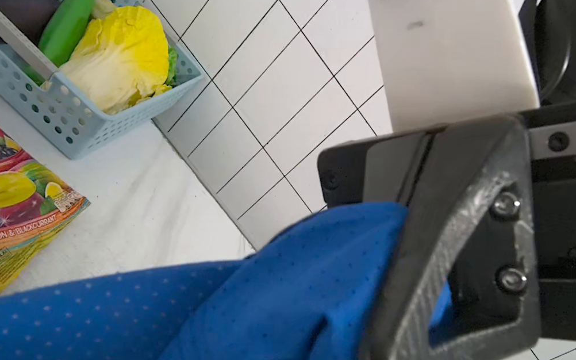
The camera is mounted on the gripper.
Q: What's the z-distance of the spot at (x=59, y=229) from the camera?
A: 38.9 cm.
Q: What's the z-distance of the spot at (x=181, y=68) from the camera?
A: 66.4 cm.
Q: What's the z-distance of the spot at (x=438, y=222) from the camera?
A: 9.0 cm.
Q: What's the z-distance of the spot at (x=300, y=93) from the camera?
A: 64.9 cm.
